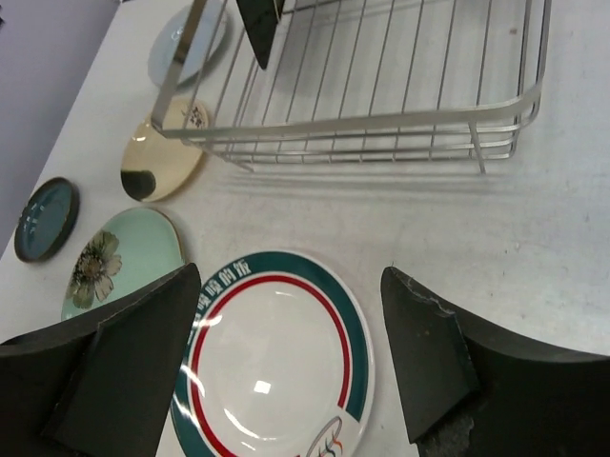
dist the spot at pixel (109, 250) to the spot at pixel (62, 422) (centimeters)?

Roughly 45.7 centimeters in a straight line.

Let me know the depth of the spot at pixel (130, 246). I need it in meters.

0.458 meters, roughly.

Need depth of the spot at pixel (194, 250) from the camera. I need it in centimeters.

Approximately 41.8 centimeters.

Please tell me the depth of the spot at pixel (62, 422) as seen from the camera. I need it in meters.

Close to 0.065 meters.

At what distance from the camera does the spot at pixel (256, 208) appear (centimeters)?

Close to 39.5 centimeters.

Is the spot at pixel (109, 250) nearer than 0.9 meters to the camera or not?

yes

